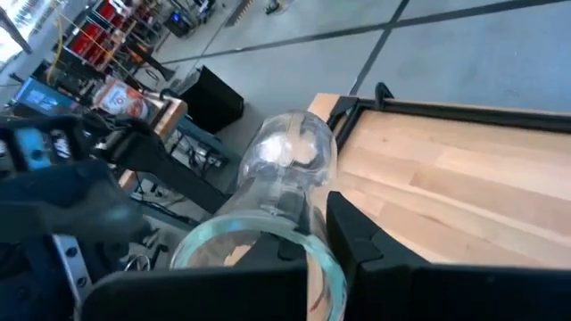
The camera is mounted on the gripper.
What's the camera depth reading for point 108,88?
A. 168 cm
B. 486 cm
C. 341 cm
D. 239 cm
A. 168 cm

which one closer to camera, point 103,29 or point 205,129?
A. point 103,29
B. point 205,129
B. point 205,129

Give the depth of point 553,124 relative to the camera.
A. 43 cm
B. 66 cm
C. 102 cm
A. 43 cm

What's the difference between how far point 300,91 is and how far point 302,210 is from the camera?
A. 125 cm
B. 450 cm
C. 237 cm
C. 237 cm

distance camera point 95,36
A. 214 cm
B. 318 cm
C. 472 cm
C. 472 cm

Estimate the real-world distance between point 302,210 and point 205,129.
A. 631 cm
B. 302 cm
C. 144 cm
B. 302 cm

